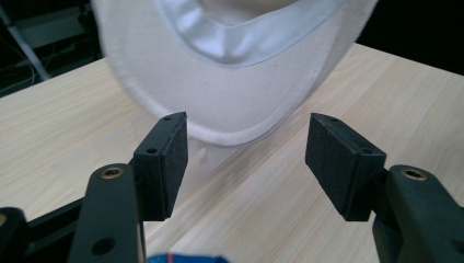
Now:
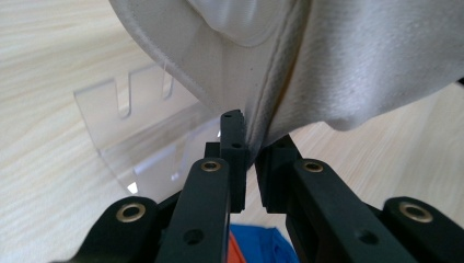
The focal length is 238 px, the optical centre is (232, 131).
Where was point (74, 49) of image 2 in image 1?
[82, 123]
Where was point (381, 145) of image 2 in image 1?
hidden
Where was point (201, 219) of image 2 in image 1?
on the gripper
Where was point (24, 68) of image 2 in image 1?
[47, 145]
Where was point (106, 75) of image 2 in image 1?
[103, 139]
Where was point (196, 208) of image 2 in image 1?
on the gripper
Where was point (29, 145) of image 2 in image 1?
[42, 204]
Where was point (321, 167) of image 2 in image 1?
on the gripper
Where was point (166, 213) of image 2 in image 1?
on the gripper
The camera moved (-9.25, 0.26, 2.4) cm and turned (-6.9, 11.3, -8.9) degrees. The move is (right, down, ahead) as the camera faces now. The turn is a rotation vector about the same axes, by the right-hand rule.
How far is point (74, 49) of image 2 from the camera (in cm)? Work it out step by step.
Match in image 1: (82, 123)
Lens distortion: small
Without the rotation = (82, 123) rotated by (6.9, -11.3, 8.9) degrees = (8, 59)
Disparity in x = 8 - 74 = -66 px
Pixels from centre = 8 - 232 = -224 px
Depth = (focal length · move right - pixels from centre · move ahead) / disparity = (238 · (-9.25) - (-224) · 2.4) / (-66) = (-2201.5 - (-537.6)) / (-66) = -1663.9 / (-66) = 25.2 cm
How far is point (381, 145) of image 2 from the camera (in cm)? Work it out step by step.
Match in image 1: hidden, so can't triangulate
Estimated depth ≈ 28.0 cm
